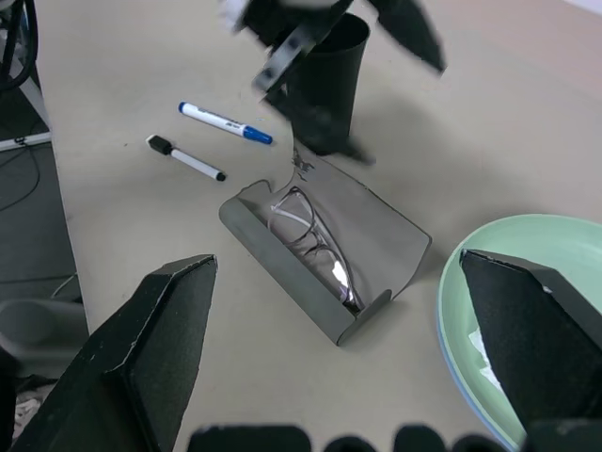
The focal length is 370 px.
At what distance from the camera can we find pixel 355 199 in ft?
1.026

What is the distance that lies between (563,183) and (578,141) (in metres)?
0.069

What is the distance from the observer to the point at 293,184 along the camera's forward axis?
35.9 centimetres

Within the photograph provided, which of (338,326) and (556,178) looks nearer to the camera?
(338,326)

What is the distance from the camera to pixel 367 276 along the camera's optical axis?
0.300 m

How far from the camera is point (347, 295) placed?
282mm

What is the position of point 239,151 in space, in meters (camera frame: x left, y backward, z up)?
(0.063, -0.397, 0.082)

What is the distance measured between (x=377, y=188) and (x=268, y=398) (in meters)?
0.212

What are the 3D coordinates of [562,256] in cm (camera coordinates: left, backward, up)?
(-21.1, -29.3, -2.3)

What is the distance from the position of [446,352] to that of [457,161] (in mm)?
215

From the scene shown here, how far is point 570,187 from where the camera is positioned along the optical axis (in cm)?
34.9

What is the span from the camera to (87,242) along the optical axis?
1.108 feet

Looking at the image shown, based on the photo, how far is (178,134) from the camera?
0.420 m

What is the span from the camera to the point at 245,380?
254 millimetres

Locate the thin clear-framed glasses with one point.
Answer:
[314,246]

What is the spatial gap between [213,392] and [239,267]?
99mm

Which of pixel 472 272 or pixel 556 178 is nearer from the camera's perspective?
pixel 472 272

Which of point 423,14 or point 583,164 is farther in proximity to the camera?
point 583,164
